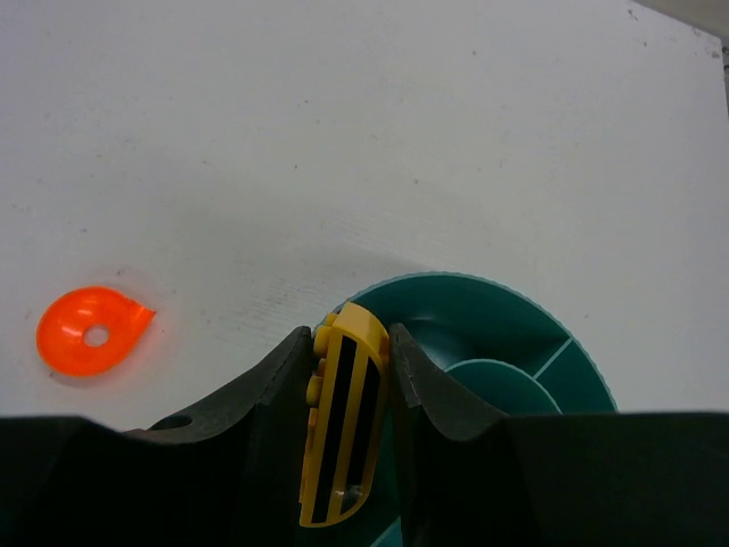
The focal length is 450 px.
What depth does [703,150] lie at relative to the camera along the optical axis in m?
0.409

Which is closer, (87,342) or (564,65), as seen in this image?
(87,342)

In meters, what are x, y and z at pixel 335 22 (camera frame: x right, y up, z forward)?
(-0.026, 0.212, 0.372)

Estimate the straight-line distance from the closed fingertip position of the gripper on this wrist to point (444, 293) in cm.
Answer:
7.6

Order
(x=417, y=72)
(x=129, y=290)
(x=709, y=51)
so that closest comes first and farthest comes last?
(x=129, y=290) → (x=417, y=72) → (x=709, y=51)

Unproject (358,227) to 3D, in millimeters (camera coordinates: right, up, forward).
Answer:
(-6, 33, 305)

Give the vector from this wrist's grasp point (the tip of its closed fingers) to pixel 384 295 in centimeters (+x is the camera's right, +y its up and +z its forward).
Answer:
(1.3, 1.1, 5.2)

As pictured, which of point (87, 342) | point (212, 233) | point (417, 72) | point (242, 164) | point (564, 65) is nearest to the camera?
point (87, 342)

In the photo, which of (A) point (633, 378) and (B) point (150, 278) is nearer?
(B) point (150, 278)

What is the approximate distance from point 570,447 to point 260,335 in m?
0.246

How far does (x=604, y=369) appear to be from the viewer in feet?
0.997

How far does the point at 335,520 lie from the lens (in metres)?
0.131

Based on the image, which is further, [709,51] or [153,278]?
[709,51]

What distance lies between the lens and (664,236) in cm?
36.0

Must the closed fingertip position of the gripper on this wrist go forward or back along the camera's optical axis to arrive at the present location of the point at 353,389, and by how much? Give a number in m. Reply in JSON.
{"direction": "back", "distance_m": 0.022}

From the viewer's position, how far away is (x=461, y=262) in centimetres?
31.1

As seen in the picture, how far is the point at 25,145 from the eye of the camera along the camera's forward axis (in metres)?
0.278

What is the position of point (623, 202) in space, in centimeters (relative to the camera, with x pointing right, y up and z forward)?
(20.9, 6.1, 36.4)

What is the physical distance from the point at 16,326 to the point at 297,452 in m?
0.218

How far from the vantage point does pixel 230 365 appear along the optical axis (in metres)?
0.256

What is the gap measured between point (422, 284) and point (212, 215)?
155 millimetres

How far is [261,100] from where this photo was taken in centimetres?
32.7

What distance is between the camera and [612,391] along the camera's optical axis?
11.77 inches

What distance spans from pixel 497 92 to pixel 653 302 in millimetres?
209

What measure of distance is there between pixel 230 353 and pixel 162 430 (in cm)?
19.7

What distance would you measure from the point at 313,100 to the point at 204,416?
0.998 feet

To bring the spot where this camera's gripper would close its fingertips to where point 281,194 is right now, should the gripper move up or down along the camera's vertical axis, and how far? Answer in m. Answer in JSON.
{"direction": "up", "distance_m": 0.075}
